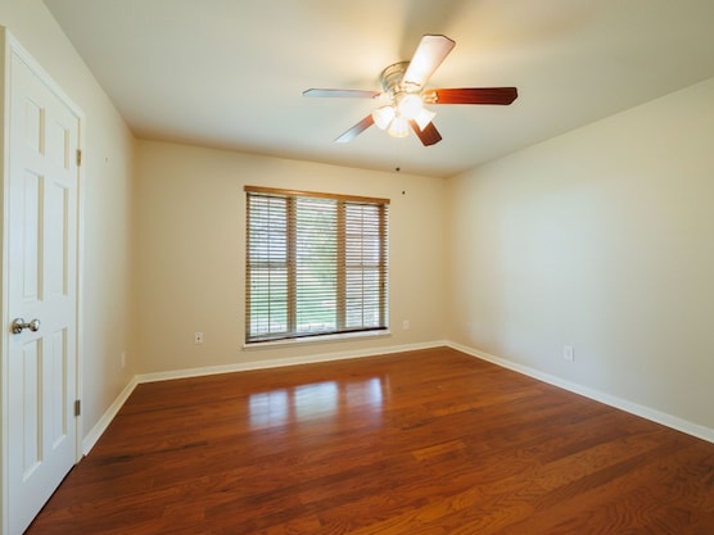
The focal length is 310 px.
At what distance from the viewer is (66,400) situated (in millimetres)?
1652

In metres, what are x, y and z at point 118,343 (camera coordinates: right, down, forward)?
(-2.00, 0.64, 2.52)

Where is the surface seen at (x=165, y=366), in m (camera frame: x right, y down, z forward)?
(-1.97, 1.01, 3.09)

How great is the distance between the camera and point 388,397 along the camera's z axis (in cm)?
276

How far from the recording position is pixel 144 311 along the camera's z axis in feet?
9.87

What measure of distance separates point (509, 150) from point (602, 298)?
70.1 inches

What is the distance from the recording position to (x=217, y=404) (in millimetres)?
2564

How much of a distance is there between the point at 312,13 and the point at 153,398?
3.10 metres

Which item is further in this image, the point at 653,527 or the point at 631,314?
the point at 631,314

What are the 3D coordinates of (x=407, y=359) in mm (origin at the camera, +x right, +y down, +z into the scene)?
(623, 1153, 3842)

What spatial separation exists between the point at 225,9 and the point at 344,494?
253cm

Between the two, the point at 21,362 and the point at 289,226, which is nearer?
the point at 21,362

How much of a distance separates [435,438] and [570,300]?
1919 mm

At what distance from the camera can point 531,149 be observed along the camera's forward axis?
10.9 feet

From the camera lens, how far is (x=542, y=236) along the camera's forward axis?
322 centimetres

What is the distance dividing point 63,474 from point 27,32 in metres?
2.19

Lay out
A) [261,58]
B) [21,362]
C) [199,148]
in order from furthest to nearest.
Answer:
[199,148]
[261,58]
[21,362]

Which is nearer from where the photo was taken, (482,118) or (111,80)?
(111,80)

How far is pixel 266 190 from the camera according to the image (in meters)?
3.45

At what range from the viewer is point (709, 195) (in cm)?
216

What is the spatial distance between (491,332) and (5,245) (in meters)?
4.14

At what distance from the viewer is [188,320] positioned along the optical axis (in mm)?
3159

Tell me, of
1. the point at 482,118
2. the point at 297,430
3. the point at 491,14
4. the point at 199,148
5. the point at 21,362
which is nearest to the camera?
the point at 21,362
